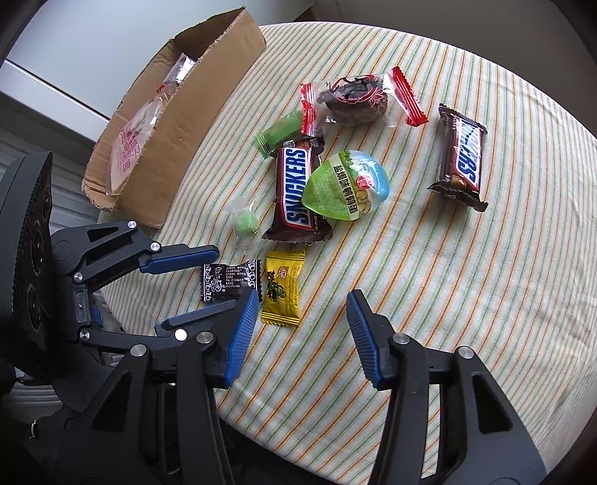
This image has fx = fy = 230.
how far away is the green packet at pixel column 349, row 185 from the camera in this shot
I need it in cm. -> Approximately 11 cm
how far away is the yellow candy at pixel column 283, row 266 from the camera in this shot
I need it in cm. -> Approximately 12 cm
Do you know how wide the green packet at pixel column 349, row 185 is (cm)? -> Approximately 4 cm
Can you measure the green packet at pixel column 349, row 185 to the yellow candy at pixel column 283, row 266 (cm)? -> Approximately 6 cm
